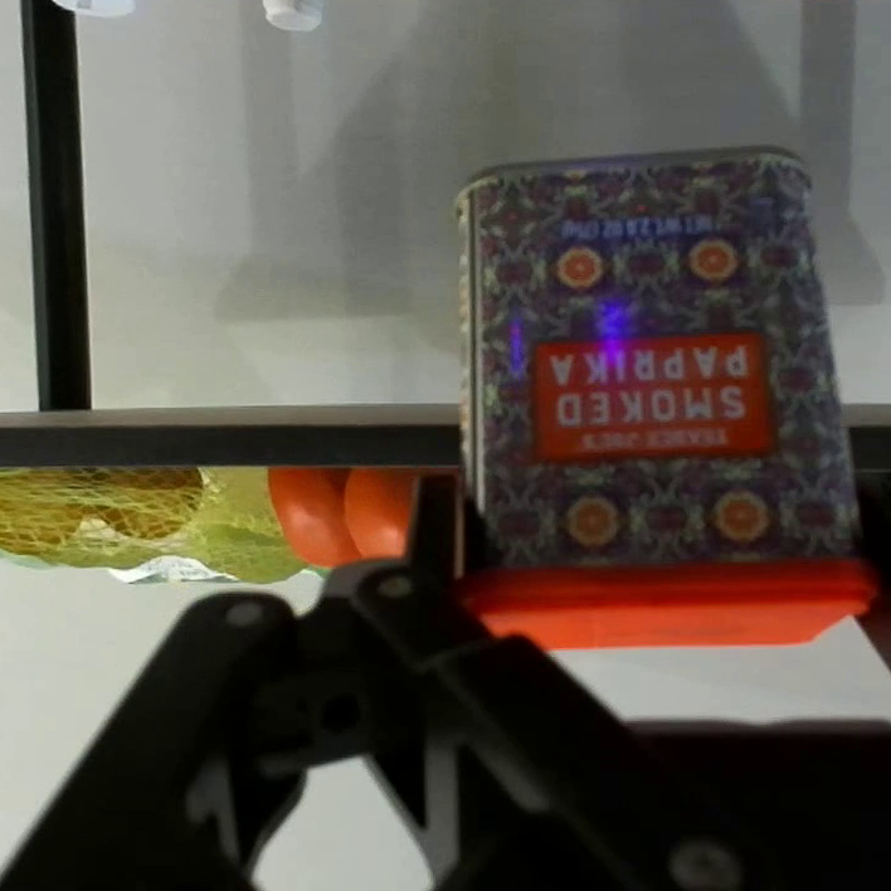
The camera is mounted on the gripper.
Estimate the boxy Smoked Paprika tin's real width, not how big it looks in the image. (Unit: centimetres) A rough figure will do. About 6 cm across.
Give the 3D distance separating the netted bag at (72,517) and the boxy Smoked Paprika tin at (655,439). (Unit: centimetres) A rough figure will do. I get 32 cm.
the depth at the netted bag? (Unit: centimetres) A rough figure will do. 39 cm.
